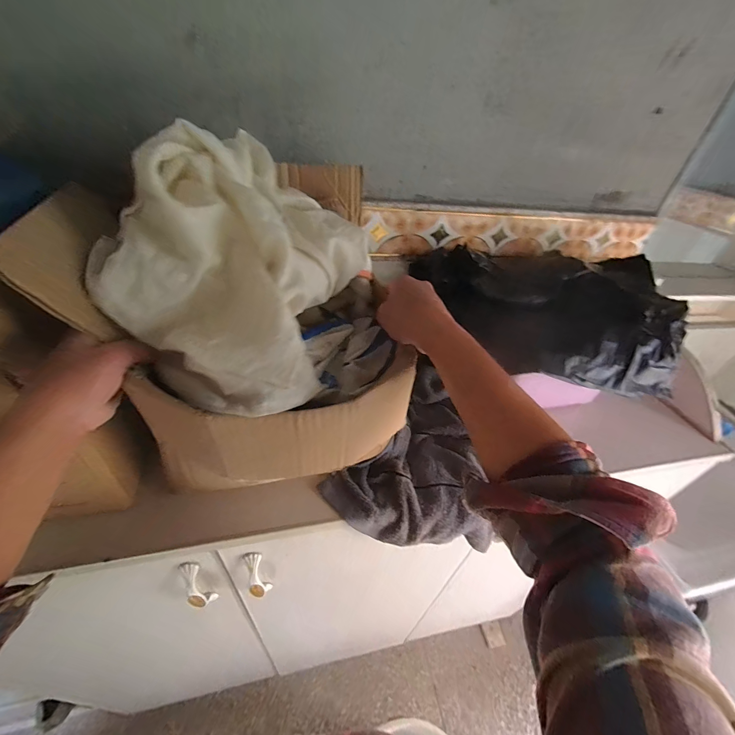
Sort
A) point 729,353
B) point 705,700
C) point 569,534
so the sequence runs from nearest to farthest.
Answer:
point 705,700 → point 569,534 → point 729,353

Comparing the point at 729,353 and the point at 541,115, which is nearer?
the point at 541,115

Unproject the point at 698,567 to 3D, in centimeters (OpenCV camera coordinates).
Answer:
(68.7, 41.5, 67.5)

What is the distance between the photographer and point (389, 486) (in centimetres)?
42.3

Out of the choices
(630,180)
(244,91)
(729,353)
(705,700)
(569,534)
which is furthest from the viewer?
(729,353)

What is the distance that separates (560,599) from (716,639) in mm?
1673

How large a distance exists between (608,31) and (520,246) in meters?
0.285

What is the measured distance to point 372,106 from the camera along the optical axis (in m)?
0.440

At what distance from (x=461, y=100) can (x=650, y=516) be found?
53.7 centimetres

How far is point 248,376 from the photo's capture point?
24.2cm

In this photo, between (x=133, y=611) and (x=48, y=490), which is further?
(x=133, y=611)

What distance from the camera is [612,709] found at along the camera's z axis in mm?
148

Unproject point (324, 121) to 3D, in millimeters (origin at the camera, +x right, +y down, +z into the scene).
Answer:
(-58, -337, 445)

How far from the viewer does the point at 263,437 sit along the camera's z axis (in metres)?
0.263

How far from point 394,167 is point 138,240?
0.379 meters

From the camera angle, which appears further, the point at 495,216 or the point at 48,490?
the point at 495,216

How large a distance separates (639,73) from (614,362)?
17.22 inches

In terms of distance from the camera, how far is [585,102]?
49.1cm

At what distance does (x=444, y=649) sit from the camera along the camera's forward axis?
107.7cm

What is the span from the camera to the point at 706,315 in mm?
863

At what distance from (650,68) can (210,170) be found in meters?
0.649

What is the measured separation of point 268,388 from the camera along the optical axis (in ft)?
0.804

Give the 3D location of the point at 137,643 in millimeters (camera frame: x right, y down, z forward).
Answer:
(-578, 693, 817)
